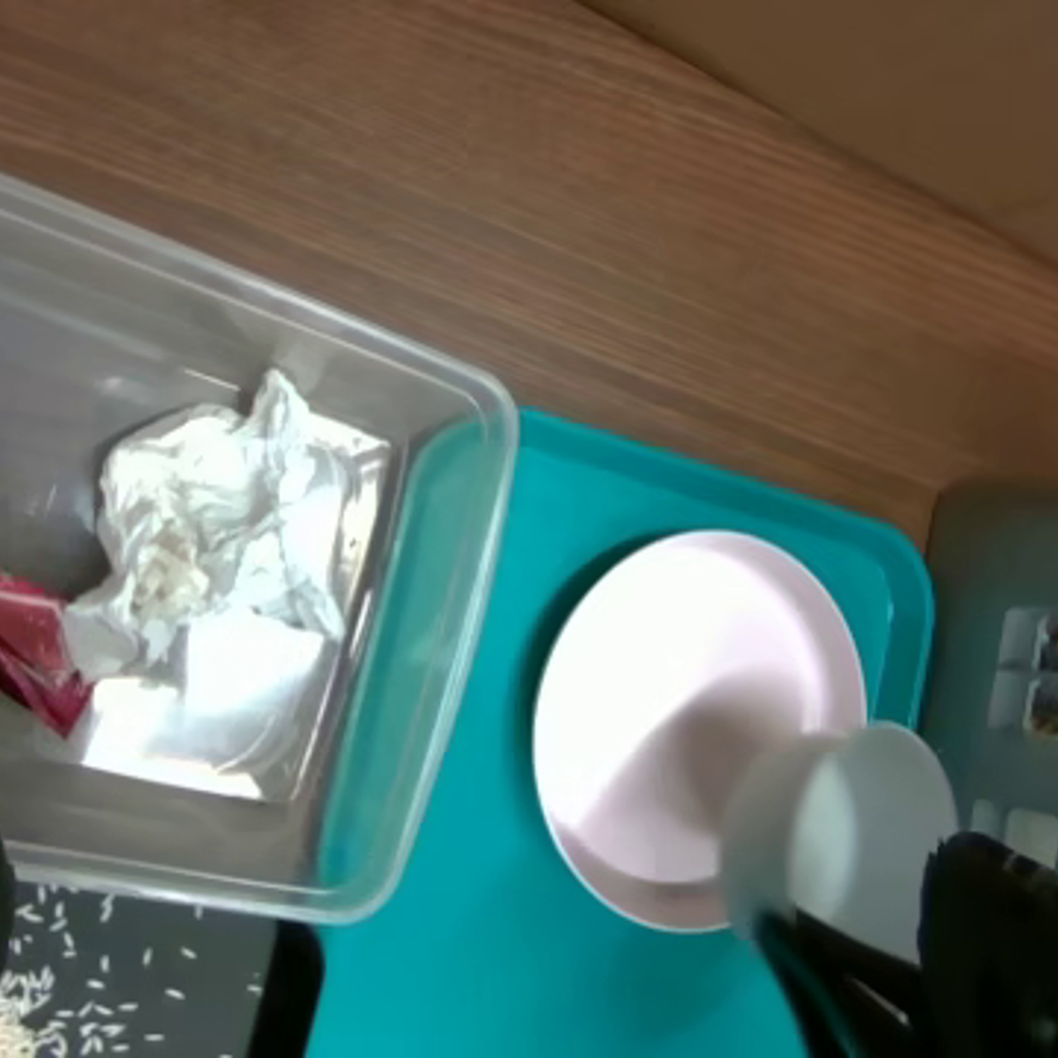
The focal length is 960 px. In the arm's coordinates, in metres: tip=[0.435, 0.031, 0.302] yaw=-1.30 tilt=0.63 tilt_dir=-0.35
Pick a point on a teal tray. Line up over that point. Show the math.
Teal tray: at (489, 968)
Spot straight below the gripper: (173, 648)
Gap right in the picture ≈ 0.143 m
Gap up in the picture ≈ -0.148 m
Picture right, in the arm's axes = (cos(yaw), sin(yaw)) = (cos(-1.30), sin(-1.30)) = (0.267, -0.964)
Picture up, in the arm's axes = (-sin(yaw), cos(yaw)) = (0.964, 0.267)
Move = gap right × picture right + gap up × picture up = 0.143 × (0.267, -0.964) + (-0.148) × (0.964, 0.267) = (-0.104, -0.177) m
Goal = tip + move = (0.435, 0.031) + (-0.104, -0.177) = (0.331, -0.146) m
Length of the move = √((-0.104)² + (-0.177)²) = 0.205 m
Already lined up (within 0.02 m)? 0.205 ≥ 0.02, so no
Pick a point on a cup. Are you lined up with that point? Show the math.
Cup: at (841, 809)
Spot straight below the gripper: (173, 648)
Gap right in the picture ≈ 0.254 m
Gap up in the picture ≈ -0.064 m
Picture right, in the arm's axes = (cos(yaw), sin(yaw)) = (cos(-1.30), sin(-1.30)) = (0.267, -0.964)
Picture up, in the arm's axes = (-sin(yaw), cos(yaw)) = (0.964, 0.267)
Move = gap right × picture right + gap up × picture up = 0.254 × (0.267, -0.964) + (-0.064) × (0.964, 0.267) = (0.006, -0.262) m
Goal = tip + move = (0.435, 0.031) + (0.006, -0.262) = (0.441, -0.231) m
Length of the move = √(0.006² + (-0.262)²) = 0.262 m
Lined up (within 0.02 m)? 0.262 ≥ 0.02, so no
